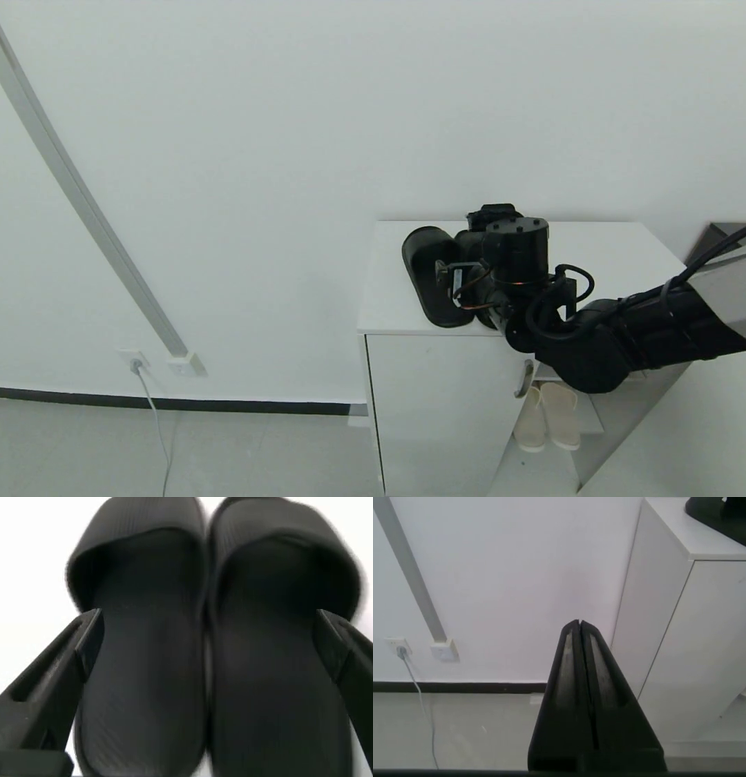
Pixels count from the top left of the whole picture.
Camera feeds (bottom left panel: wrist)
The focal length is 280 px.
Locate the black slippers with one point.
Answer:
[145,677]

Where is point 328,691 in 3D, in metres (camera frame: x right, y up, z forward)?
(0.088, -0.034, 0.173)

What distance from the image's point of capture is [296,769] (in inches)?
6.25

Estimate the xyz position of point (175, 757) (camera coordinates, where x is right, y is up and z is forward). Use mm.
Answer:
(-7, -69, 163)

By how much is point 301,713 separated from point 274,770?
0.037m

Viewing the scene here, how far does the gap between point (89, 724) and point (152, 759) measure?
0.044 meters

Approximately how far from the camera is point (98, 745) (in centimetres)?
16.7

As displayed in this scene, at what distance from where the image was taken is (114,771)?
163 millimetres

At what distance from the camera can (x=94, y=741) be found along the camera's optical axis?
16.8 cm

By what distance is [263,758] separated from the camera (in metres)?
0.162

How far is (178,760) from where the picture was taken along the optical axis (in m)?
0.163

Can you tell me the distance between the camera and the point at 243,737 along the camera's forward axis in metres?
0.165

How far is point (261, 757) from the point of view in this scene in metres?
0.162

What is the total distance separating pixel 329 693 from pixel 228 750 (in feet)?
0.234
